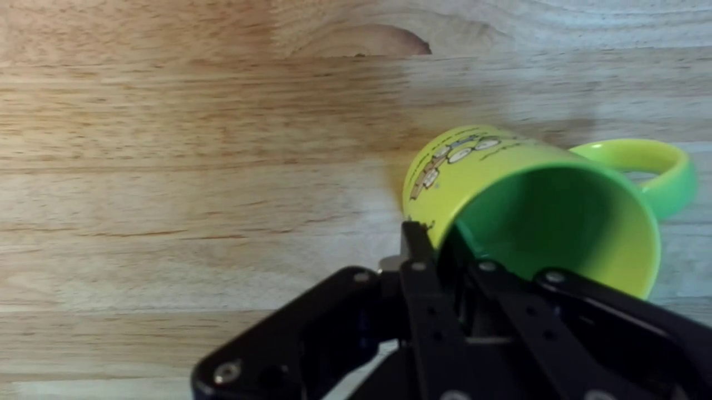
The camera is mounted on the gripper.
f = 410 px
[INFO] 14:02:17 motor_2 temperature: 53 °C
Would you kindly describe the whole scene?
A yellow-green mug with a cartoon-like print lies on its side on a wooden surface with visible grain. The black jaws of a gripper reach in from the bottom of the view and meet the mug at its rim.

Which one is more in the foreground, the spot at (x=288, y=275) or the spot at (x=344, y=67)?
spot at (x=344, y=67)

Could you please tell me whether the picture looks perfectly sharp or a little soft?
The picture looks a little soft, without crisp fine detail.

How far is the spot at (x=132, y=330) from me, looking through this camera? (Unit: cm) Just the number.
26.9

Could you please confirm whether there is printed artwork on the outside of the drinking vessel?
Yes, there is a printed design on its outside.

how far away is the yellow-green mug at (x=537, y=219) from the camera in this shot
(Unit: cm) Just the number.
22.5

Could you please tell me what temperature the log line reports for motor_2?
The log line reports a temperature of 53 °C for motor_2.

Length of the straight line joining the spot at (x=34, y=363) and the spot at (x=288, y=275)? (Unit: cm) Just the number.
18.7

